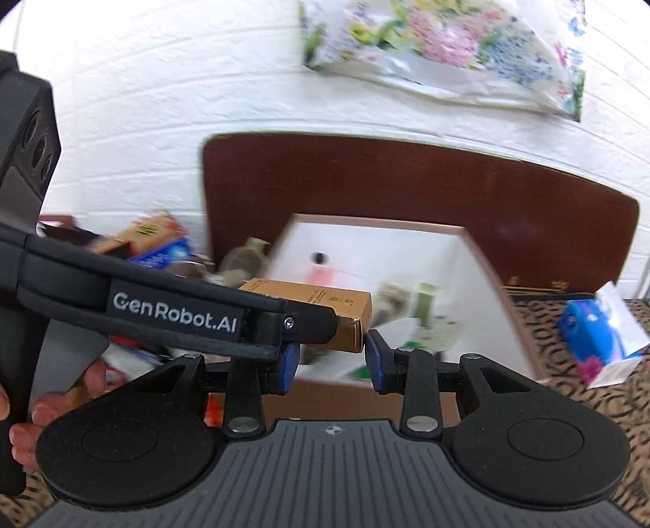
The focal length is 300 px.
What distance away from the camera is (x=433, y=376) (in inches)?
3.10

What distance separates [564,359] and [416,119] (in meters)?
0.418

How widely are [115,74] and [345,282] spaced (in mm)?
563

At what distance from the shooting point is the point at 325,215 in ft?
1.474

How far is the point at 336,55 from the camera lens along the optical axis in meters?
0.317

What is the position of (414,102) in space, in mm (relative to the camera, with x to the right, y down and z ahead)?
(117, -232, 388)

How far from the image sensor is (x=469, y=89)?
34.4 cm

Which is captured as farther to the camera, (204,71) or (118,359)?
(204,71)

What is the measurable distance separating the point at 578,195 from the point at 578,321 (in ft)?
0.732

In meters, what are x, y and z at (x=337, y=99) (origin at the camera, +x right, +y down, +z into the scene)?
(0.005, -0.235, 0.393)

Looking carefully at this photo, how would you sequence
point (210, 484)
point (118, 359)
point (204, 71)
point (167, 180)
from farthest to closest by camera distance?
point (167, 180), point (204, 71), point (118, 359), point (210, 484)

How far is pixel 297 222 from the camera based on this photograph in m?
0.448

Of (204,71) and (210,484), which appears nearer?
(210,484)

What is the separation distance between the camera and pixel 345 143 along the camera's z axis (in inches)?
15.90

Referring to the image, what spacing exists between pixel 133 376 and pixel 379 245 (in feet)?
1.298

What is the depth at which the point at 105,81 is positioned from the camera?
362 mm

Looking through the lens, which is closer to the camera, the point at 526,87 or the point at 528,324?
the point at 526,87

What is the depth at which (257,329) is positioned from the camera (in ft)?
0.229

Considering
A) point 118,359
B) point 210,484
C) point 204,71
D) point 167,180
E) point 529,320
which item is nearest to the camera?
point 210,484

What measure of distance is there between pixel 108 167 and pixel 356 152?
1.536 feet

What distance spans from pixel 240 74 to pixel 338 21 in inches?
6.74

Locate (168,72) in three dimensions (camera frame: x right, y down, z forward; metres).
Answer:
(-0.269, -0.309, 0.367)

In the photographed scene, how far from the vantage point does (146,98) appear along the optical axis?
387 mm
